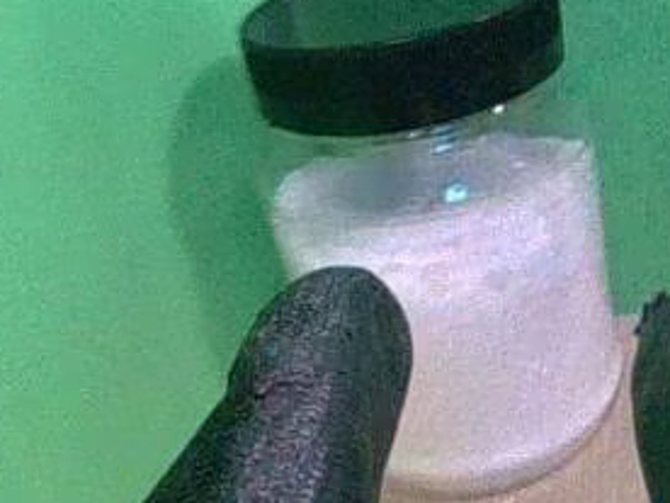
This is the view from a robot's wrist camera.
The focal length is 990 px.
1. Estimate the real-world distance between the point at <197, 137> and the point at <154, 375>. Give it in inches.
~3.1 in.
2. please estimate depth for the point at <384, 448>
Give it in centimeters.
~8.0 cm.
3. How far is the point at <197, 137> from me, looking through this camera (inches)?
~12.6 in.
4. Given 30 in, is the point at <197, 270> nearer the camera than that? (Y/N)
Y.
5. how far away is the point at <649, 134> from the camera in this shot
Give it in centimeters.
~35.4 cm.
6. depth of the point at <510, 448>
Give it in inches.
~12.5 in.
